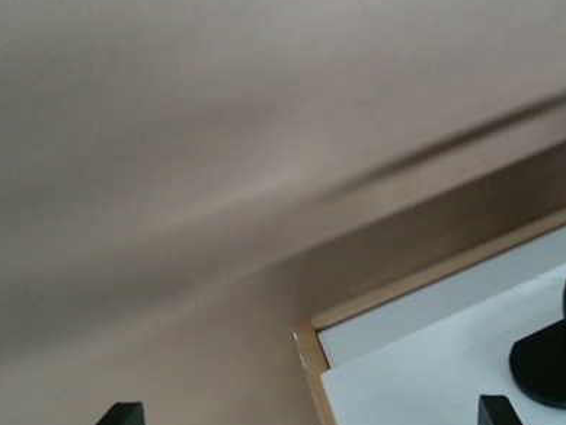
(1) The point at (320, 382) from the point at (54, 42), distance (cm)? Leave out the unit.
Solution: 19.7
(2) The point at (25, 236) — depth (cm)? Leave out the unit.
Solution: 27.4
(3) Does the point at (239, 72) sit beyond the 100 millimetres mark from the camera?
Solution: Yes.
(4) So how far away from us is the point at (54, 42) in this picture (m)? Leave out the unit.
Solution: 0.239
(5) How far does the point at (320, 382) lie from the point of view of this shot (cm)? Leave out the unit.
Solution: 28.7
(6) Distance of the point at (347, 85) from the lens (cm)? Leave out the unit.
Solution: 26.9
